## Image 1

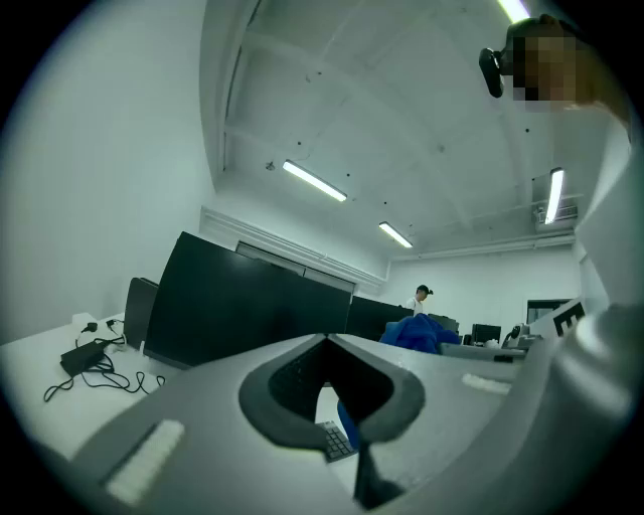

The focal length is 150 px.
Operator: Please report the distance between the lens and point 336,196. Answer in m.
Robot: about 2.55 m
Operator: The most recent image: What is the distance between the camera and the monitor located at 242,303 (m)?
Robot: about 0.35 m
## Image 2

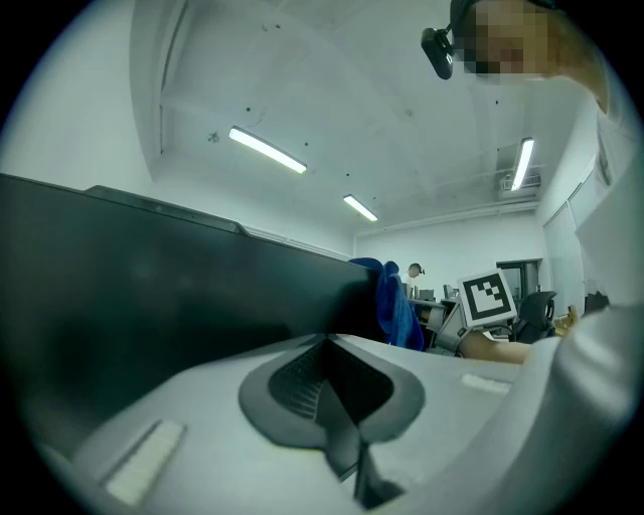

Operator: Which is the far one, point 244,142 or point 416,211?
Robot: point 416,211
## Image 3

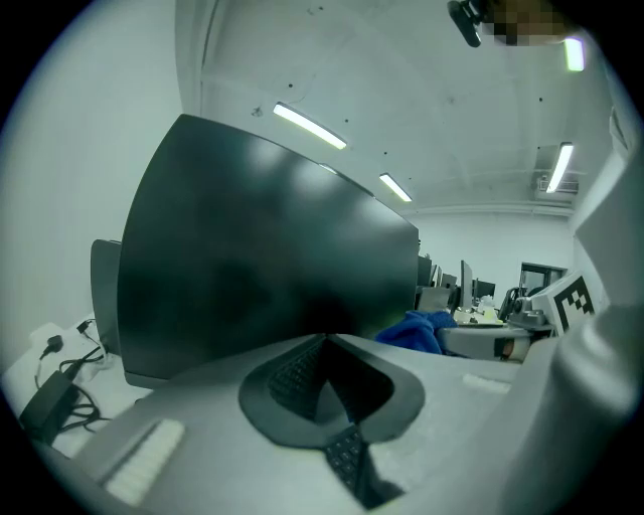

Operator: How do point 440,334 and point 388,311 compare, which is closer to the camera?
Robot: point 440,334
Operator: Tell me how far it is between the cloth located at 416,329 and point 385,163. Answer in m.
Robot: about 3.72 m
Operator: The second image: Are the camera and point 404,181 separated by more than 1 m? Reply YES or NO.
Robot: YES
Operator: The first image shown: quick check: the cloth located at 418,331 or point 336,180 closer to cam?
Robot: the cloth located at 418,331
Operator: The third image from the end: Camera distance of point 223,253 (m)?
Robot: about 0.35 m
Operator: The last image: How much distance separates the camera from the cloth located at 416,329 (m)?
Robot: about 0.15 m
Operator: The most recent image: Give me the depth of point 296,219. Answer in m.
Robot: about 0.20 m
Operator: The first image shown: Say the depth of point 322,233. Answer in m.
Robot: about 3.83 m
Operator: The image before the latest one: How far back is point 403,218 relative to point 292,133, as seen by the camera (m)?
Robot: about 1.71 m
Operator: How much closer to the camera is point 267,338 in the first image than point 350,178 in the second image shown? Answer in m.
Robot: 2.62 m
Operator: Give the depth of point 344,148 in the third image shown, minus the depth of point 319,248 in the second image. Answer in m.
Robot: -1.11 m
